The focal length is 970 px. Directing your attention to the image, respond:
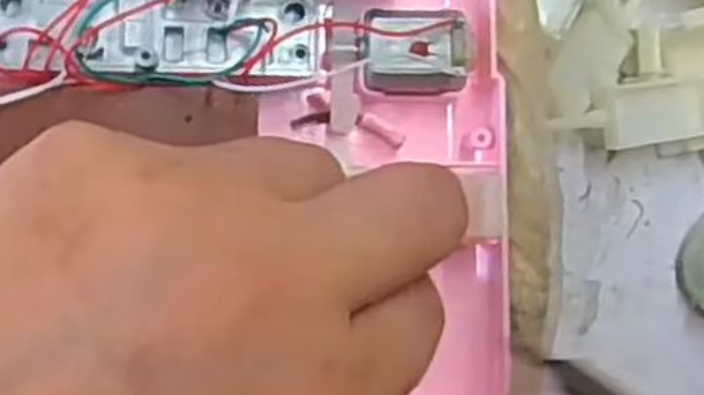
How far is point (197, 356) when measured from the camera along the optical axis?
15.0 cm

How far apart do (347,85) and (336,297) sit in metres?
0.087

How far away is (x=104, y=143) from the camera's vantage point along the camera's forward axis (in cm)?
16.6

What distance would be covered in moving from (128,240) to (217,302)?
1.8 centimetres

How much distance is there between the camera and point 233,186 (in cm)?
16.6

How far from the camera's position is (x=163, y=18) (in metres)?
0.228

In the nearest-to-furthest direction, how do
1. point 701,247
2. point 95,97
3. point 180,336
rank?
point 180,336
point 95,97
point 701,247

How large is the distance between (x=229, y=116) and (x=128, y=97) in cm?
2.4

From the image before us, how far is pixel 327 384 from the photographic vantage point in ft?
0.508

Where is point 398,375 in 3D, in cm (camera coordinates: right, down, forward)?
(0.8, 3.1, 17.4)

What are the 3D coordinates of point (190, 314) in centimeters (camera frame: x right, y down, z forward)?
(-2.5, 1.8, 15.0)

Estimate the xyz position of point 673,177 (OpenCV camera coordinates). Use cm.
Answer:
(9.5, -0.6, 28.5)

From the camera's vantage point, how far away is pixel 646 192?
284 millimetres

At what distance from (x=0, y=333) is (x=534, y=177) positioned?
5.17 inches

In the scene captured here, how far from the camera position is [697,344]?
28.6 centimetres

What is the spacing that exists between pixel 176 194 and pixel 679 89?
6.63 inches

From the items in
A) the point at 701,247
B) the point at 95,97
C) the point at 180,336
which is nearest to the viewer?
the point at 180,336

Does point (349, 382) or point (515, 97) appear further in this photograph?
point (515, 97)

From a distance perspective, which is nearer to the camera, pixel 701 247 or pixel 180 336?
pixel 180 336

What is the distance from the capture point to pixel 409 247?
17.4 cm

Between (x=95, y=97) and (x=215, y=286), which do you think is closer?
(x=215, y=286)

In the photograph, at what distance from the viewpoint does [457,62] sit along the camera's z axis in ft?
0.748
